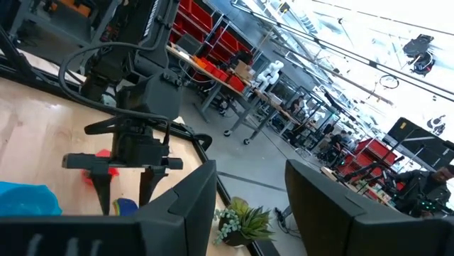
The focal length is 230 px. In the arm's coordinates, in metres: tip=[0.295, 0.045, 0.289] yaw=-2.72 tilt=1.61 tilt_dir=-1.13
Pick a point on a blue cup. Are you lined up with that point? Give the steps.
Blue cup: pixel (27, 200)
Where the gripper would land if lowered straight down: below the image
Gap right in the image ≈ -0.162 m
Gap up in the image ≈ 0.169 m
Image right, in the arm's axes = (cos(yaw), sin(yaw)) = (cos(-2.72), sin(-2.72)) = (-0.912, -0.409)
Image up, in the arm's axes = (-sin(yaw), cos(yaw)) = (0.409, -0.912)
Move = gap right × image right + gap up × image up = -0.162 × (-0.912, -0.409) + 0.169 × (0.409, -0.912) = (0.217, -0.088) m
Target = tip + move = (0.295, 0.045) + (0.217, -0.088) = (0.512, -0.043) m
Distance to move = √(0.217² + (-0.088)²) = 0.234 m
Lined up (within 0.02 m)? 0.234 ≥ 0.02, so no
